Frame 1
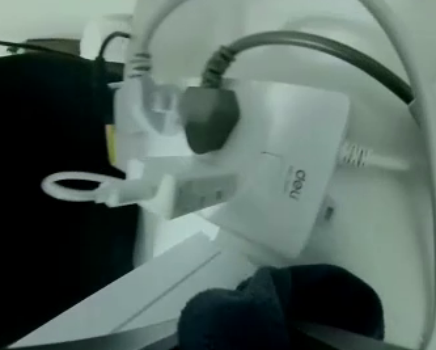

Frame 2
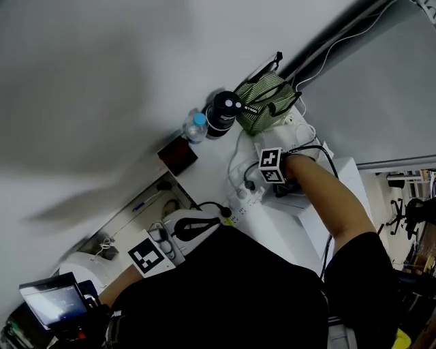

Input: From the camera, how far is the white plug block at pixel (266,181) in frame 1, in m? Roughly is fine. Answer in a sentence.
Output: The depth is 0.11 meters.
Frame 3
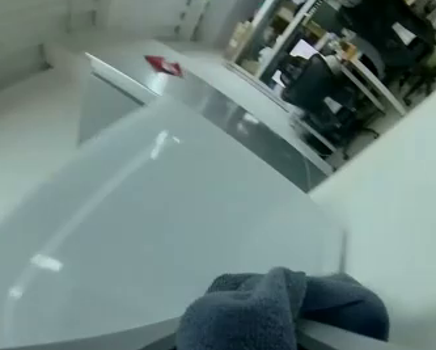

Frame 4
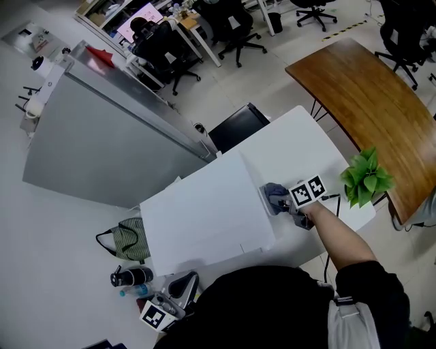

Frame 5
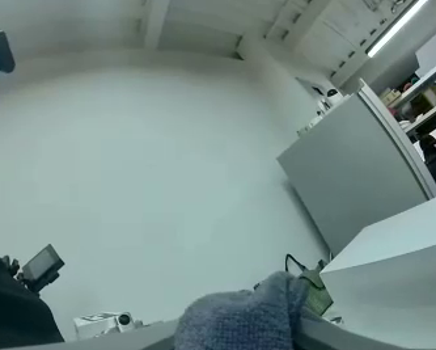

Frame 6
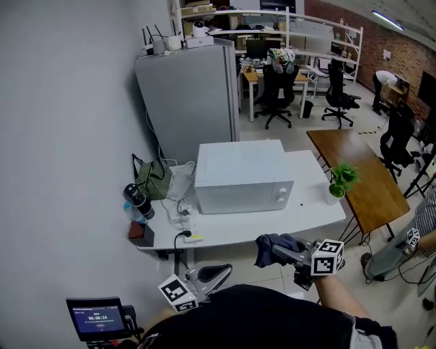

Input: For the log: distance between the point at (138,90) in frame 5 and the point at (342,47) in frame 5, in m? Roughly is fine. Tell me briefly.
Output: Somewhere around 2.99 meters.
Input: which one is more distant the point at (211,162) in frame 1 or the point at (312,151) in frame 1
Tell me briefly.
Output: Looks like the point at (211,162) in frame 1.
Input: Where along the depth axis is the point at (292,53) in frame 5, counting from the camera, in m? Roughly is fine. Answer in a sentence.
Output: I'd estimate 2.05 meters.
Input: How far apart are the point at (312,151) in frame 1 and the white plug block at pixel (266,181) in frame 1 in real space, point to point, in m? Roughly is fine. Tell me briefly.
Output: Around 0.03 meters, point to point.
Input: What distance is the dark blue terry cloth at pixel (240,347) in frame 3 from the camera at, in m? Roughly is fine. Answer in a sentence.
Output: It's 0.05 meters away.
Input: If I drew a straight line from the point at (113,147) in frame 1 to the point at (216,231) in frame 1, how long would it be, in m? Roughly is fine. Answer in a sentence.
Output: My estimate is 0.15 meters.
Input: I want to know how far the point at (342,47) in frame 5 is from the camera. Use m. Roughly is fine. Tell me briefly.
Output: 2.45 meters.
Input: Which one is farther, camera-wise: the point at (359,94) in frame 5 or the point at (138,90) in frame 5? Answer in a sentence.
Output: My answer is the point at (138,90) in frame 5.
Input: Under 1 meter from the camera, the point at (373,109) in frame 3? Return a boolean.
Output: false
